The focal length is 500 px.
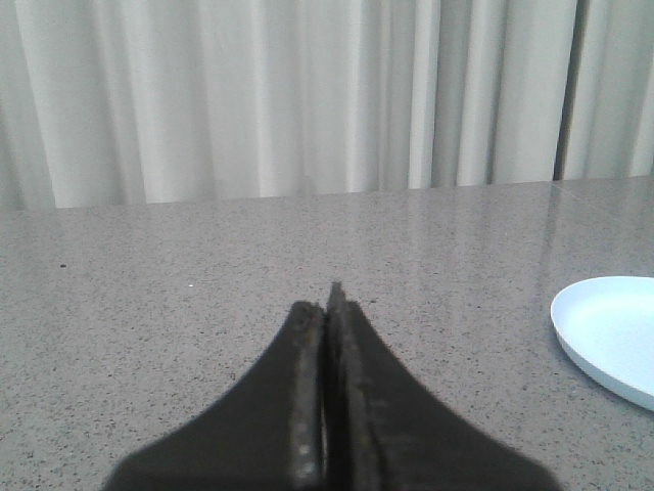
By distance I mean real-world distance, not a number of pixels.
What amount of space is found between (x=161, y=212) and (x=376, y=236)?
32.3 centimetres

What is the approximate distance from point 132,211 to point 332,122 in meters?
0.326

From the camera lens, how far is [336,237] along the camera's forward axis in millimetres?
628

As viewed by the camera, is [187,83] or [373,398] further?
[187,83]

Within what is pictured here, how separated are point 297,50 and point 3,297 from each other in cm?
48.8

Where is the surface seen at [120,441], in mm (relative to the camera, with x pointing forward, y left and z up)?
(326, 134, -141)

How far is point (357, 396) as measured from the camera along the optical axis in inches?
3.07

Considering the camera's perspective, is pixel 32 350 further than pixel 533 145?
No

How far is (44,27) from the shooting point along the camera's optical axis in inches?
26.61

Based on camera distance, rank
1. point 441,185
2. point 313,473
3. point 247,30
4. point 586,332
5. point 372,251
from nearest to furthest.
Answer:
point 313,473 < point 586,332 < point 372,251 < point 247,30 < point 441,185

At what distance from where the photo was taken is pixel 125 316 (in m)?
0.466

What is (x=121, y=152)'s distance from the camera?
2.519 feet

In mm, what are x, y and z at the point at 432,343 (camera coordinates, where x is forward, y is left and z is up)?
(415, -87, -99)

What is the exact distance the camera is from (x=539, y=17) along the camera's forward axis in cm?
74.8

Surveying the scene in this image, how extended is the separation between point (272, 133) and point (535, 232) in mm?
394

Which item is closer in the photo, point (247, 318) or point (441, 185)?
point (247, 318)

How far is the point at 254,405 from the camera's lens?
0.073 m

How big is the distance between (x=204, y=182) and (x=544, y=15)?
0.569 m

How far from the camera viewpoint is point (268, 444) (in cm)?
6.3

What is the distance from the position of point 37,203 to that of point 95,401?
1.726 feet

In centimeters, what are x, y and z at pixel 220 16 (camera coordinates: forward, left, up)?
(70.9, 15.1, 28.9)

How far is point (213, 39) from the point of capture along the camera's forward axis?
2.357 feet

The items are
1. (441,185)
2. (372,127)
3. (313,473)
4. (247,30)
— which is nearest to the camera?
(313,473)
